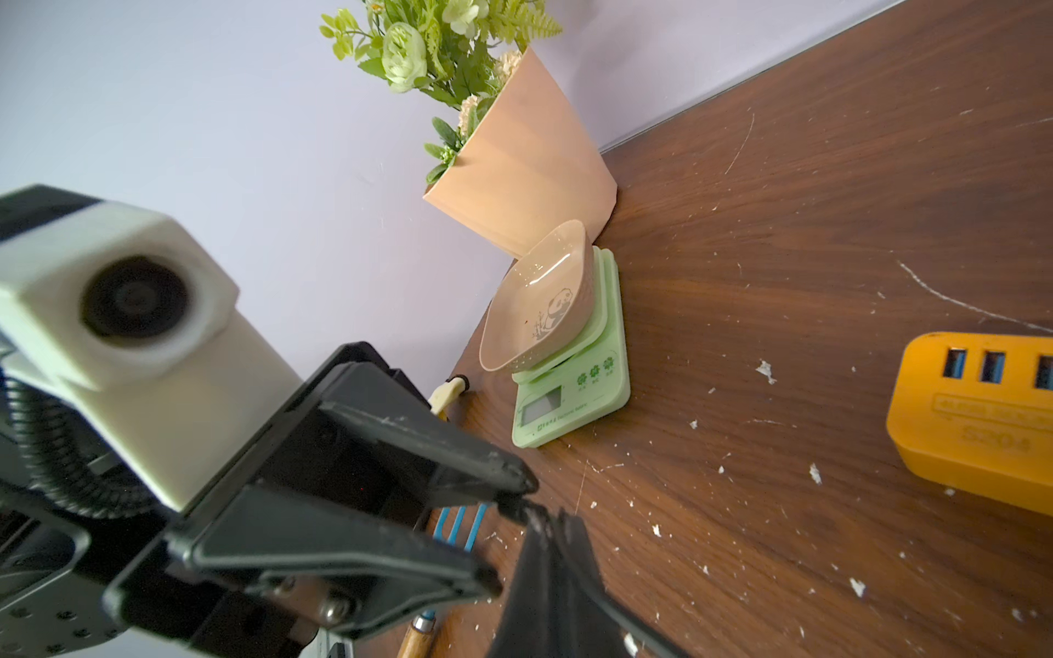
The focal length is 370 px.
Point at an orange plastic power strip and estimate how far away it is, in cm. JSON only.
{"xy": [971, 412], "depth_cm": 12.8}
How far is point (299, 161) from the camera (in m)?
0.554
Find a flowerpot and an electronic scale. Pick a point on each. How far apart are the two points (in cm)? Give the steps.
Flowerpot: pixel (528, 176), depth ≈ 39.3 cm
Electronic scale: pixel (576, 387), depth ≈ 31.7 cm
Difference in the image plane ≈ 20.3 cm
Depth difference = 39.3 − 31.7 = 7.6 cm
Distance = √(difference in the image plane² + depth difference²) = √(20.3² + 7.6²) = 21.7 cm
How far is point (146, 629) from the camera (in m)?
0.100
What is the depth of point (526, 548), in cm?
8.1
